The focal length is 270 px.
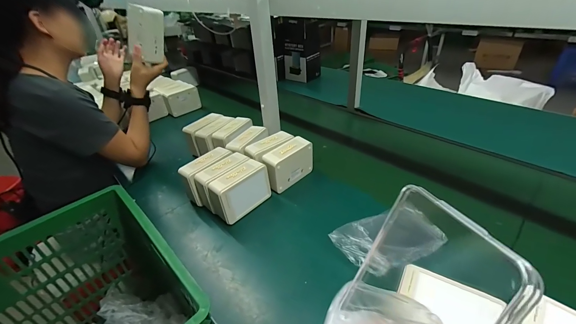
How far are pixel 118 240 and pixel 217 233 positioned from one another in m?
0.36

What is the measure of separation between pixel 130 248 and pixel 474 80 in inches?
82.65

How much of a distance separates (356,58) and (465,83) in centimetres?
127.2

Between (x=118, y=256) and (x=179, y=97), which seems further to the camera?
(x=179, y=97)

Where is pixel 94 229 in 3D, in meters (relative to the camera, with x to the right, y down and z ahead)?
(-0.563, 0.197, 0.779)

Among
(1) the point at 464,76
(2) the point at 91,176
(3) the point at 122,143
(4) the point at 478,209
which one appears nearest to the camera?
(4) the point at 478,209

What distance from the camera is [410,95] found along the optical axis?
136.5 cm

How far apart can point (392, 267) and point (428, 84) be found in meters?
1.53

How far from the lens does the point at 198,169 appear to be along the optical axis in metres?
0.65

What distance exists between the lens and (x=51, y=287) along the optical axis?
28.87 inches

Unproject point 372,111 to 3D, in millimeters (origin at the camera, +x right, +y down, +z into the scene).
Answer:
(414, -247, 1313)

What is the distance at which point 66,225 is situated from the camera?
66.4 cm

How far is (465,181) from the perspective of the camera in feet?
2.62

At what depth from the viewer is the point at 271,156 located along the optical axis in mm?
672

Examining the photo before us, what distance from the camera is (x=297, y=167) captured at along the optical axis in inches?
28.30

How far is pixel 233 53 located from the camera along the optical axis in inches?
59.04

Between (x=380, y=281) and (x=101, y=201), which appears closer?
(x=380, y=281)

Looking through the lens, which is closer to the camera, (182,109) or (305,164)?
(305,164)

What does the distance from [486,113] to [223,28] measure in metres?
1.34

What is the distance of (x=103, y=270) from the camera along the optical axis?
0.76 m

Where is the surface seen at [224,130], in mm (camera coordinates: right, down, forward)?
(-188, -95, 796)

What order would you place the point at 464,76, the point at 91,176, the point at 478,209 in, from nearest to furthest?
the point at 478,209, the point at 91,176, the point at 464,76

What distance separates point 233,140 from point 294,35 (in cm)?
77.1
